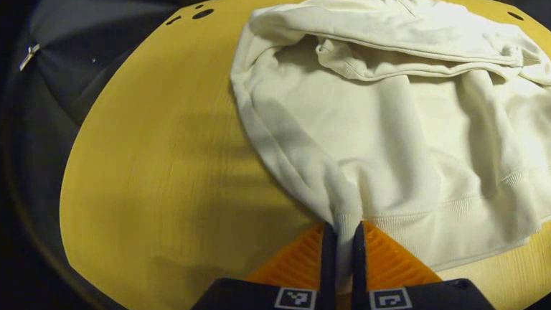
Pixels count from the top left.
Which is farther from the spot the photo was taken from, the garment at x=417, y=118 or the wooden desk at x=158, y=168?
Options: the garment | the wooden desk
the wooden desk
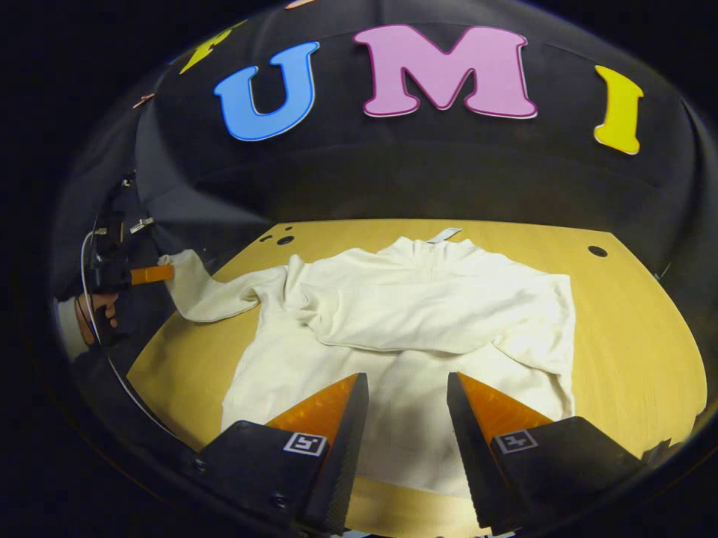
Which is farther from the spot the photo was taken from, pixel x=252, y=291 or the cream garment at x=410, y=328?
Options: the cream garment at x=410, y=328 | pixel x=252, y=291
pixel x=252, y=291
